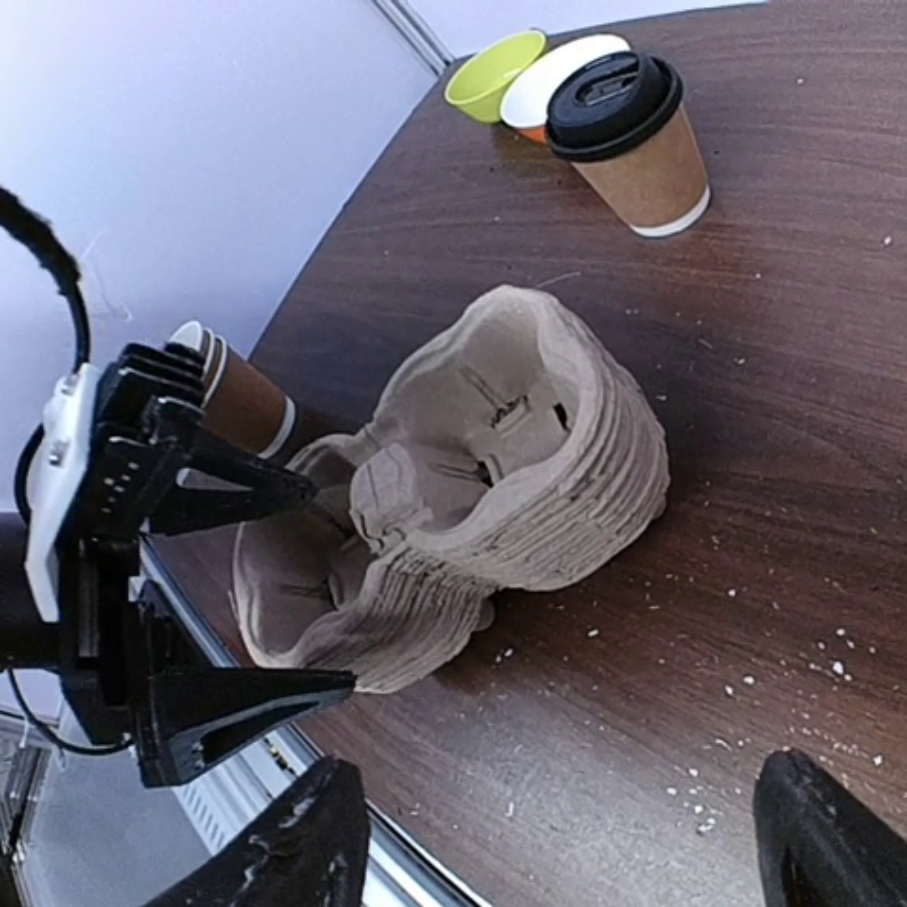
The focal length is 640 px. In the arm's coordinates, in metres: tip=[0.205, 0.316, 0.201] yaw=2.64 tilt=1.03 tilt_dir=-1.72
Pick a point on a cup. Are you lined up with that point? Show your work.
Cup: pixel (618, 123)
Spot straight below the gripper: (784, 772)
Gap right in the image: about -0.007 m
Gap up in the image: about 0.314 m
Image right, in the arm's axes = (cos(yaw), sin(yaw)) = (cos(2.64), sin(2.64)) = (-0.877, 0.481)
Image up, in the arm's axes = (-sin(yaw), cos(yaw)) = (-0.481, -0.877)
Move = gap right * image right + gap up * image up = -0.007 * (-0.877, 0.481) + 0.314 * (-0.481, -0.877) = (-0.145, -0.279) m
New position = tip + move = (0.205, 0.316) + (-0.145, -0.279) = (0.060, 0.037) m
Length of the move = sqrt((-0.145)^2 + (-0.279)^2) = 0.314 m
Lined up (within 0.02 m)? 0.314 >= 0.02, so no
